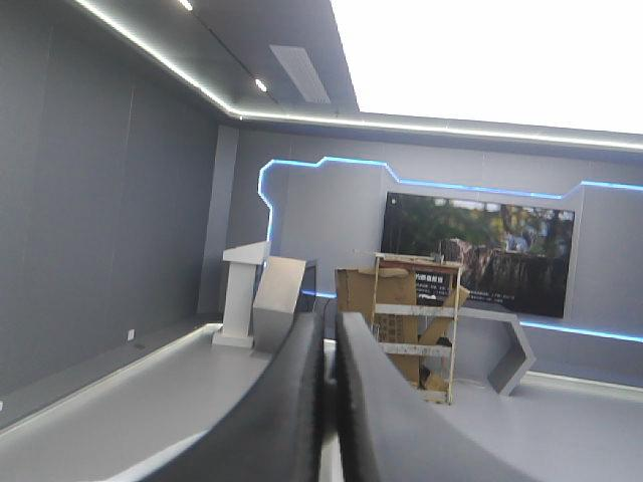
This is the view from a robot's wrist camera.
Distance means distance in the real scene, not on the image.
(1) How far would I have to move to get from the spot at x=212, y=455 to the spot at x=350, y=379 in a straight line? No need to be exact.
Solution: 3cm
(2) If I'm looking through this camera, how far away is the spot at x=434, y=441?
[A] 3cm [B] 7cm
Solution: B
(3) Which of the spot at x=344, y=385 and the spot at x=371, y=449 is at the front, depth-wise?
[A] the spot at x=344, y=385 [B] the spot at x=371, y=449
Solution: B
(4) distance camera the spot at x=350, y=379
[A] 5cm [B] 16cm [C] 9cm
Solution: C
